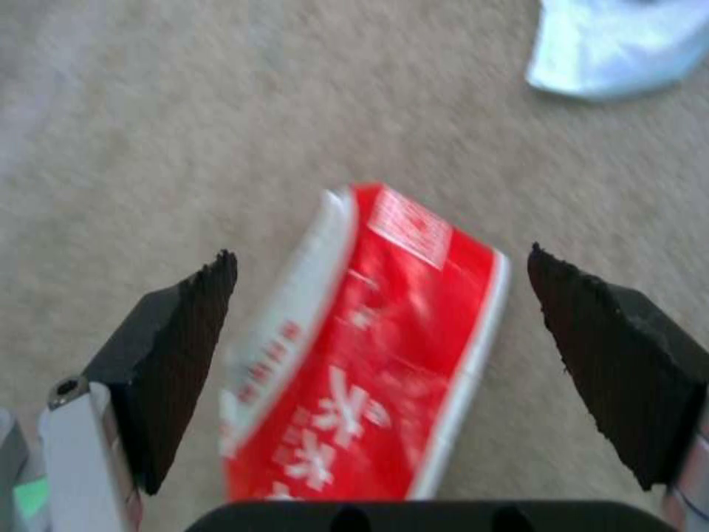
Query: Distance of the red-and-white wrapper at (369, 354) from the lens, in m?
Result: about 0.167 m
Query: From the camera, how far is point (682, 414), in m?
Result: about 0.071 m
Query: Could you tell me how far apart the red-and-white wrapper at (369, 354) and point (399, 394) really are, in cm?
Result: about 1.9 cm
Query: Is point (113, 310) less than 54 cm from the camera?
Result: yes
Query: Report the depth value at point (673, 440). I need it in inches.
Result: about 2.9 in
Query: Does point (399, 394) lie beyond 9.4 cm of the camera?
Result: yes
